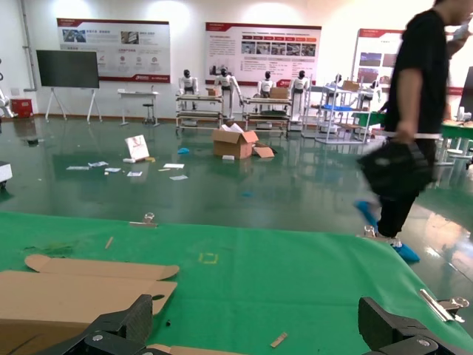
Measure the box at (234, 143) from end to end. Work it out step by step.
Physical span ≈ 58.6 cm
Edge pixels: (214, 142), (252, 145)
Span in pixels = sqrt((252 - 214)^2 + (145 - 142)^2) = 38 px
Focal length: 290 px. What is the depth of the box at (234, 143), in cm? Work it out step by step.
Depth = focal length * physical span / span in pixels = 290 * 58.6 / 38 = 447.2 cm
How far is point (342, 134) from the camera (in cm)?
680.8
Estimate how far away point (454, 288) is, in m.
2.006
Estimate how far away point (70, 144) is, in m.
4.805
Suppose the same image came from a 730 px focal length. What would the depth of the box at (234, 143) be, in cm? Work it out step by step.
Depth = focal length * physical span / span in pixels = 730 * 58.6 / 38 = 1125.7 cm
